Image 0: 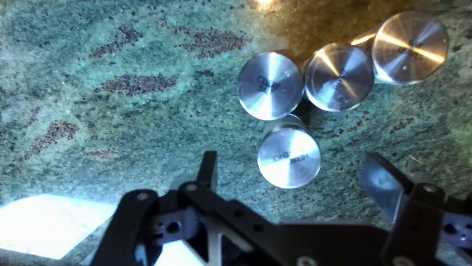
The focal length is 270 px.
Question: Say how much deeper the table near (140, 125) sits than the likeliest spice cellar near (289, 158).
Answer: 4.1 inches.

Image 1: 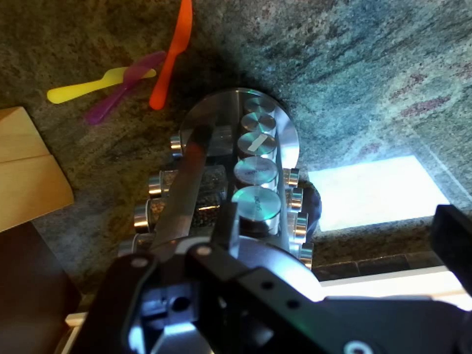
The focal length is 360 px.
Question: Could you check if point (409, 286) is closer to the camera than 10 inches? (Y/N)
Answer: N

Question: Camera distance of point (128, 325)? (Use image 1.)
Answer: About 3.4 inches.

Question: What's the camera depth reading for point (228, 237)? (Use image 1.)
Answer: 5.1 inches.

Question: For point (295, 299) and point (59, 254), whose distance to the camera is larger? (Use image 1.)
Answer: It would be point (59, 254).

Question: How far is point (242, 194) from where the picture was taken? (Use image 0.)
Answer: 12.1 inches or so.

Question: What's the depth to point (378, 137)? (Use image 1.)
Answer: It's 23.1 inches away.

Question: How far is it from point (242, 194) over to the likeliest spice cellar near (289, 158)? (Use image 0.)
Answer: Around 5.0 inches.

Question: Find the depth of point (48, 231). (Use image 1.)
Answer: It's roughly 29.3 inches from the lens.

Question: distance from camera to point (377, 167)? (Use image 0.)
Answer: I'd say 5.6 inches.

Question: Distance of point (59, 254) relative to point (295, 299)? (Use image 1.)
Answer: Just about 31.3 inches.

